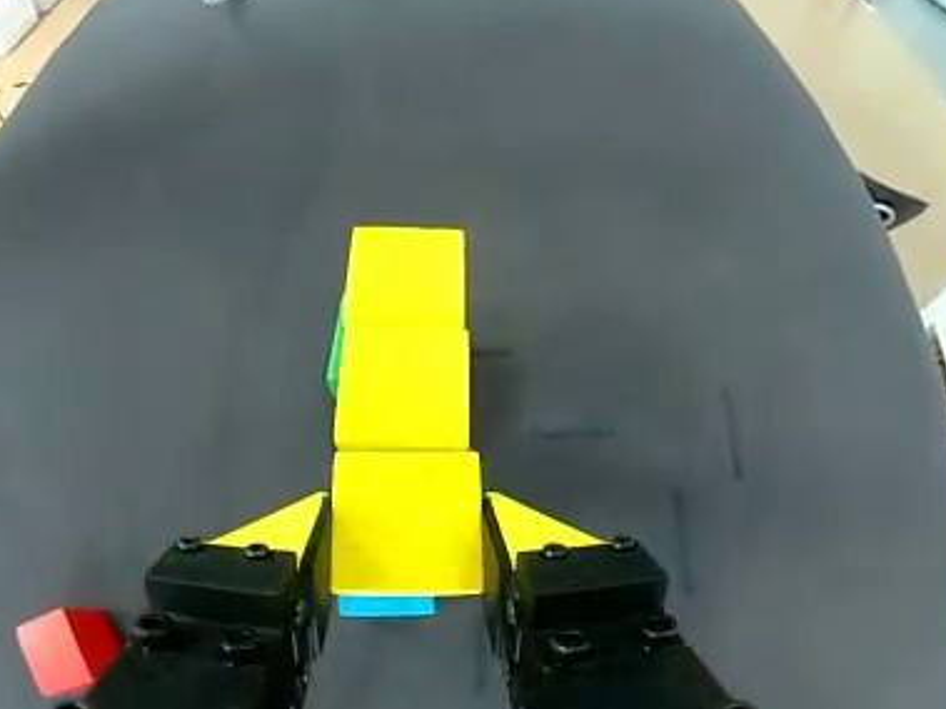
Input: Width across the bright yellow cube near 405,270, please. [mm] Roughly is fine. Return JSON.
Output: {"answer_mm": 27}
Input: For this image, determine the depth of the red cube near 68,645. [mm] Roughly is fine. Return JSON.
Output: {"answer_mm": 127}
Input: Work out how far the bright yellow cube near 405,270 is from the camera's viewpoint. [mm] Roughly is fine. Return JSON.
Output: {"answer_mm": 124}
